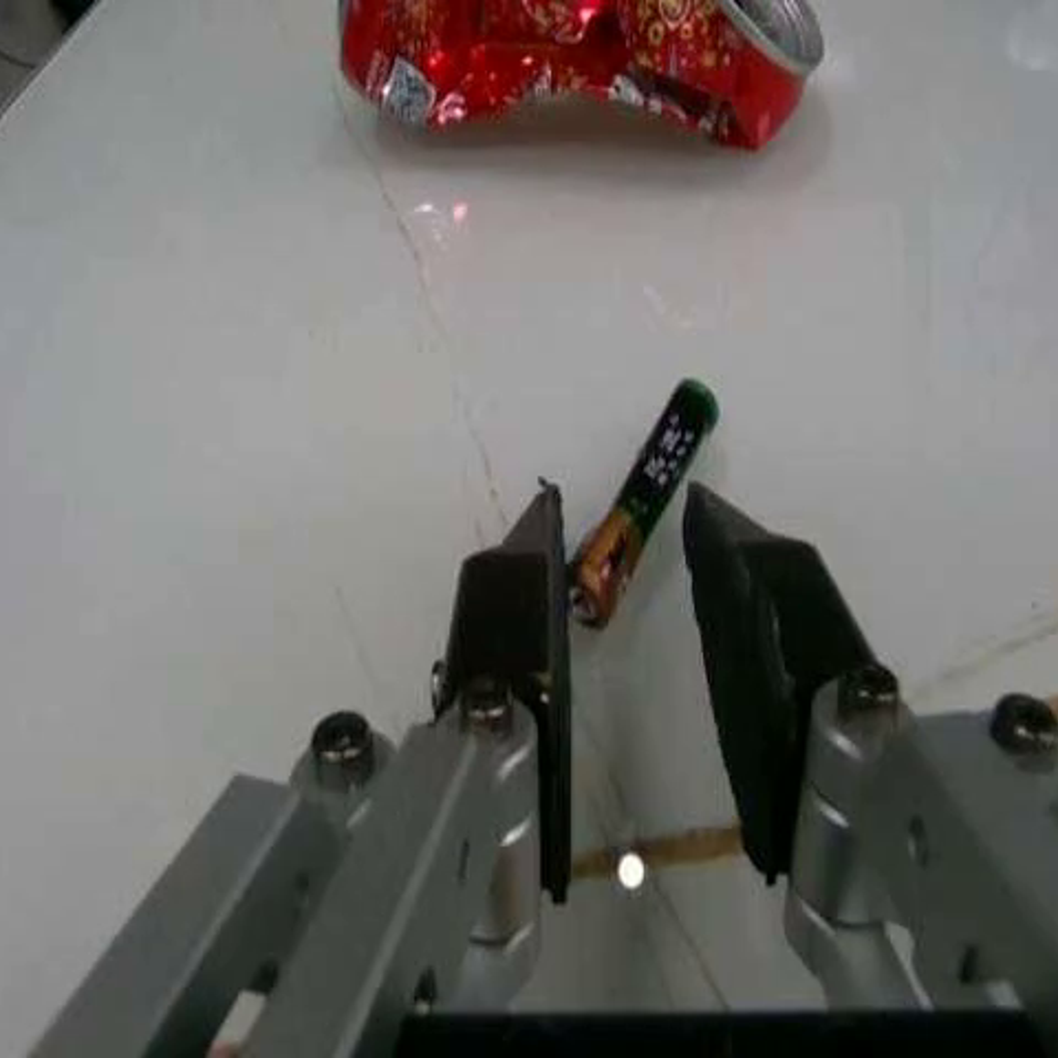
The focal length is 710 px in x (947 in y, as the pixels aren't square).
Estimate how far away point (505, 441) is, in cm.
14.4
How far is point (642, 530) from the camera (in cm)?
12.6
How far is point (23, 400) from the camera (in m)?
0.167
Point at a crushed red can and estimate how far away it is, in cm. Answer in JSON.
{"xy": [578, 62], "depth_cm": 18.3}
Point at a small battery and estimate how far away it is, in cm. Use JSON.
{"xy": [640, 501], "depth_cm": 12.7}
